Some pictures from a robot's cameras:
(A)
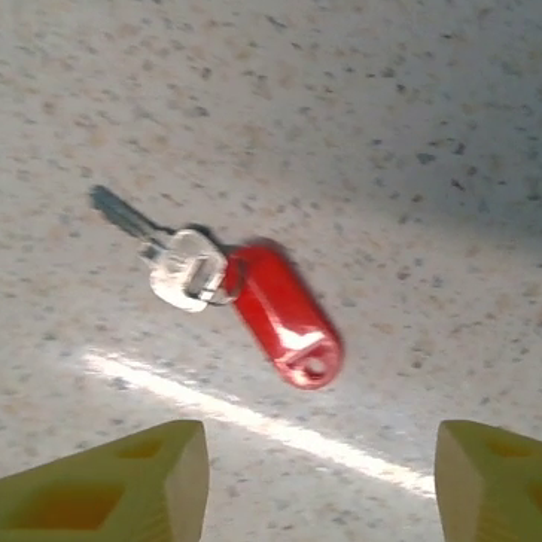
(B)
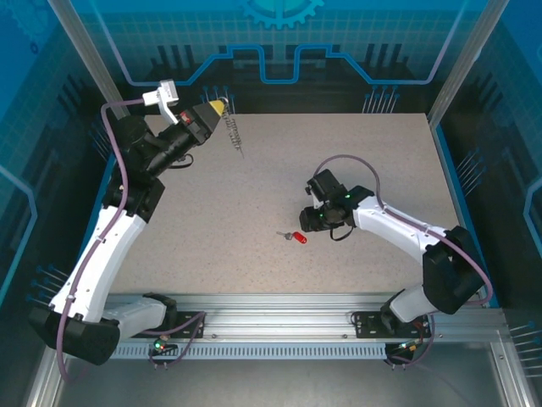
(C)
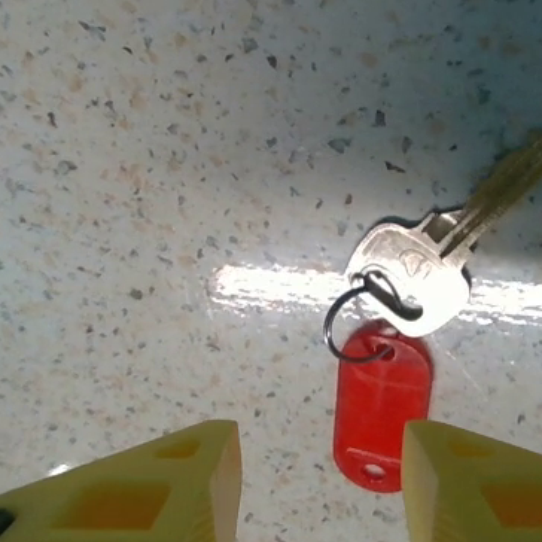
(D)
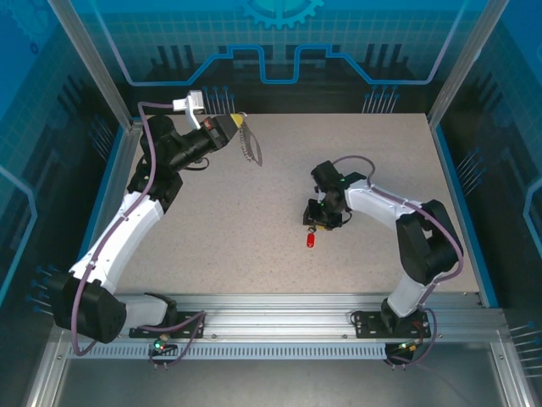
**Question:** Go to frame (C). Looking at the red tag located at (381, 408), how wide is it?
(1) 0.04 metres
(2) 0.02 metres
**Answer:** 2

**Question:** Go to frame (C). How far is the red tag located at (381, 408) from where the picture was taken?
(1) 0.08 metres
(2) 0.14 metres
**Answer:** 2

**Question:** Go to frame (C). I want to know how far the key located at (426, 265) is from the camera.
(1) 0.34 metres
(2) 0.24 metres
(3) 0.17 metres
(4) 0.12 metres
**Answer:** 4

